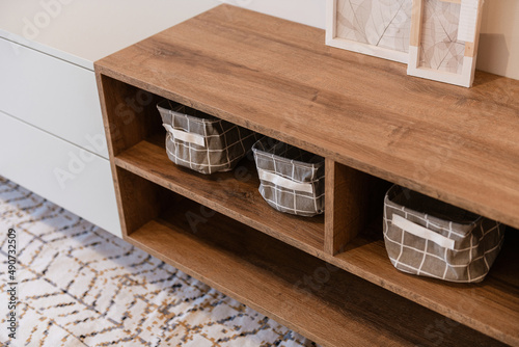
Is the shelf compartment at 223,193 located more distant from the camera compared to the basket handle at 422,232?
yep

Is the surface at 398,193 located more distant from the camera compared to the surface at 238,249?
nope

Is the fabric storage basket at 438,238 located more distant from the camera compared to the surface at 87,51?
nope

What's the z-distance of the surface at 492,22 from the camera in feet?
5.8 feet

